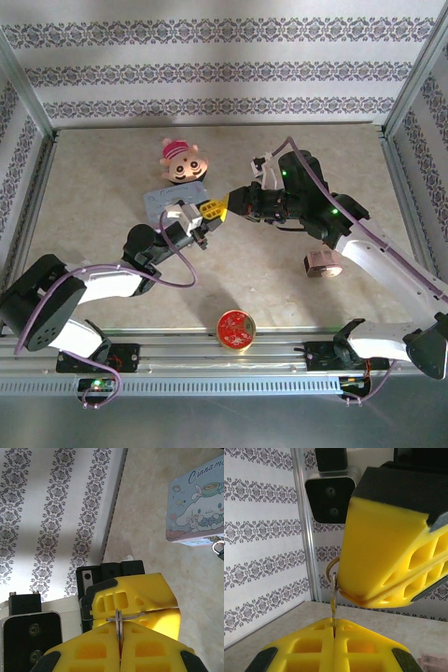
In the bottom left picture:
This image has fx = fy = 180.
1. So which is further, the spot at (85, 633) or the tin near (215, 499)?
tin near (215, 499)
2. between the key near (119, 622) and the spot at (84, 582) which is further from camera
spot at (84, 582)
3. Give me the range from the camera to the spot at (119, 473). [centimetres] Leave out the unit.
74.7
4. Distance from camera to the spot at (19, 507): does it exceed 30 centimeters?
yes
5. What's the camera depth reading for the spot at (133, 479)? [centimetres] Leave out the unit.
61.5
